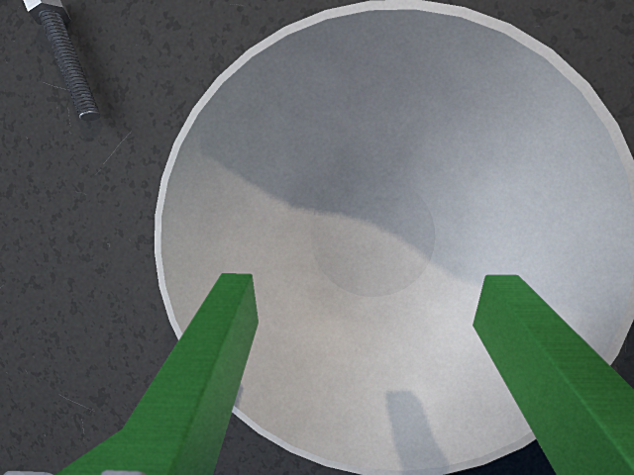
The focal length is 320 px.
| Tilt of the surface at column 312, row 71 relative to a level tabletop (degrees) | 72 degrees |
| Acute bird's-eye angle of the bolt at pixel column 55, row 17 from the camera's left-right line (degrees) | 69 degrees |
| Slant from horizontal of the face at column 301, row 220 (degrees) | 15 degrees |
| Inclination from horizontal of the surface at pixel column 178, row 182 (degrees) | 84 degrees |
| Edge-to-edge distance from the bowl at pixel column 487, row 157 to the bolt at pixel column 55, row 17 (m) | 0.111 meters |
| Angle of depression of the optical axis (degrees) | 77 degrees |
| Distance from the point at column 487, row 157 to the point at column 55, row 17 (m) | 0.264 meters |
